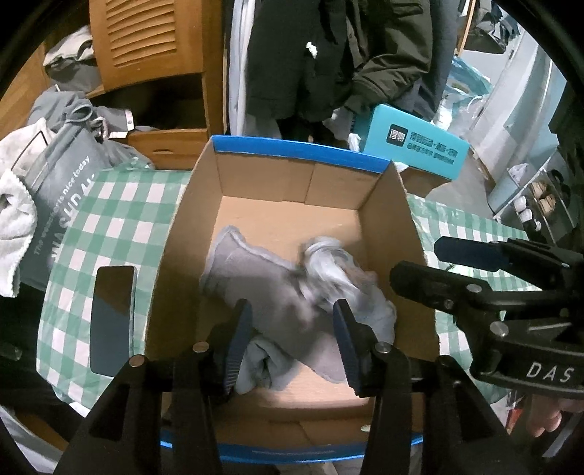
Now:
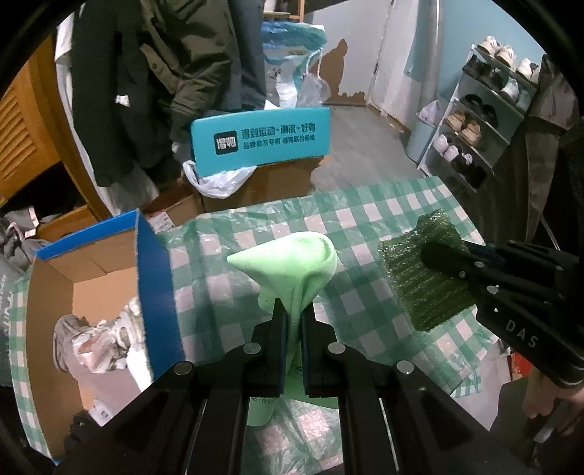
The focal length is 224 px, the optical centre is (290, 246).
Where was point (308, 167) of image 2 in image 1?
[434, 183]
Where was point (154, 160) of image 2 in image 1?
[319, 118]
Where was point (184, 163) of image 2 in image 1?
[351, 135]
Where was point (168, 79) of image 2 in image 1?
[355, 54]
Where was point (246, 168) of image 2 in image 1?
[402, 164]
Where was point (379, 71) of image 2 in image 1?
[482, 115]
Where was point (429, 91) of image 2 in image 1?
[521, 153]
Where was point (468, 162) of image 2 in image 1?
[537, 228]
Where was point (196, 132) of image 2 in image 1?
[378, 114]
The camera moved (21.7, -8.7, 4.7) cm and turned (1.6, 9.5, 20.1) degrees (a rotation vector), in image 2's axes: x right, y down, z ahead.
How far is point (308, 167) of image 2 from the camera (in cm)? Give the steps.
In image 1: (434, 183)
Lens distortion: too large to triangulate
Depth ≈ 61.8 cm
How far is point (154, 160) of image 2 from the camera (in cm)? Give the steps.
In image 1: (319, 118)
Lens distortion: too large to triangulate
Depth ≈ 45.2 cm
